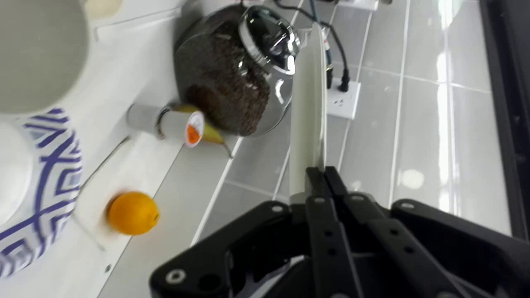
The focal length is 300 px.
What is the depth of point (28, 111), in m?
0.15
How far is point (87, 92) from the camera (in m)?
0.34
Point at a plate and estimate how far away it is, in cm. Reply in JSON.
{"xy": [41, 168], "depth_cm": 31.0}
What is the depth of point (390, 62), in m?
0.77
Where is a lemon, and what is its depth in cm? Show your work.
Position in the image: (133, 215)
Opposite edges: (118, 196), (147, 231)
Span in the image = √((147 − 118)² + (231 − 196)²) = 45 px
Actual span ≈ 6.6 cm
Distance = focal length × actual span / span in the image = 300 × 6.6 / 45 = 44.0 cm
